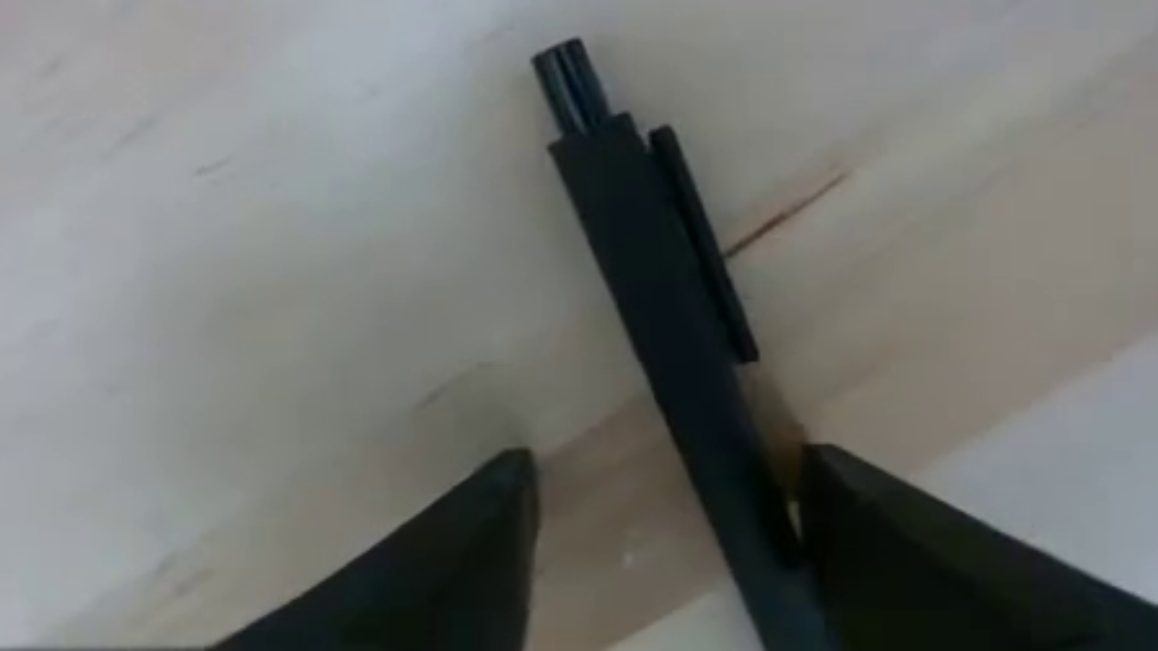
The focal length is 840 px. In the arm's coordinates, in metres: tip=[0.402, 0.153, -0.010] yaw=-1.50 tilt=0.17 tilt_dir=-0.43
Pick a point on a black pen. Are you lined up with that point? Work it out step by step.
Black pen: pixel (660, 308)
Where the gripper would land: (661, 486)
Error right in the picture ≈ -0.002 m
Error up in the picture ≈ 0.024 m
Picture right, in the arm's axes = (cos(yaw), sin(yaw)) = (cos(-1.50), sin(-1.50)) = (0.071, -0.997)
Picture up, in the arm's axes = (-sin(yaw), cos(yaw)) = (0.997, 0.071)
Move = error right × picture right + error up × picture up = -0.002 × (0.071, -0.997) + 0.024 × (0.997, 0.071) = (0.024, 0.004) m
New position = tip + move = (0.402, 0.153) + (0.024, 0.004) = (0.426, 0.157) m
Distance to move = √(0.024² + 0.004²) = 0.024 m
Lined up (within 0.02 m)? 0.024 ≥ 0.02, so no
